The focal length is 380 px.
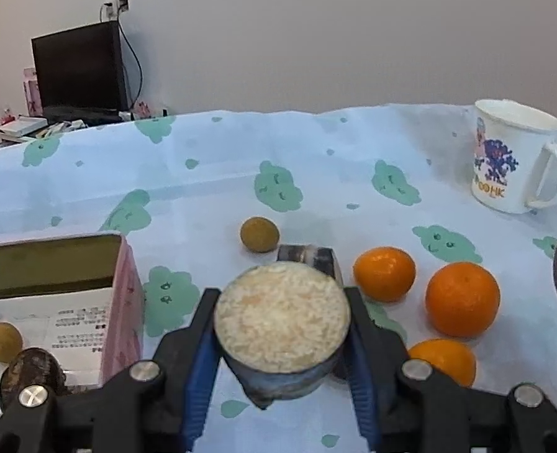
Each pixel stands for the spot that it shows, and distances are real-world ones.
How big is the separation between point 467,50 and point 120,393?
130.9 cm

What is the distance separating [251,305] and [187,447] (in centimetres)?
4.2

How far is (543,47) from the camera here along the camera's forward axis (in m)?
0.906

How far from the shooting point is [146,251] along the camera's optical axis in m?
0.288

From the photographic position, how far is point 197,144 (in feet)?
1.221

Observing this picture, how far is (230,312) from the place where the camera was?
98 mm

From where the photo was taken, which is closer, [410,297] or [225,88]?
[410,297]

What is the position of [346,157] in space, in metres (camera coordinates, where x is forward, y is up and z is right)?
(0.385, 0.071, 0.071)

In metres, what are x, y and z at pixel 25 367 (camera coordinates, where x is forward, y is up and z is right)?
(0.149, -0.072, -0.125)

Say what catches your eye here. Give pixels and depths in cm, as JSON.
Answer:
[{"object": "dark round fruit", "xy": [33, 374], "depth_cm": 14.6}, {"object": "pink tin", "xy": [120, 274], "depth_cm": 18.8}]

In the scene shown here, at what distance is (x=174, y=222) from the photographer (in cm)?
32.1

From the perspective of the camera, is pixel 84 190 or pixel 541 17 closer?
pixel 84 190

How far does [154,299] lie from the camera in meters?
0.241

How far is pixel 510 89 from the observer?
3.372 feet

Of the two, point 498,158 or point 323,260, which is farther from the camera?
point 498,158

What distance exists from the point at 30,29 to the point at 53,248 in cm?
247.1

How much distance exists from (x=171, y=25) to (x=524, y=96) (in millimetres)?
1420

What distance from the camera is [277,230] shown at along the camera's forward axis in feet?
0.952
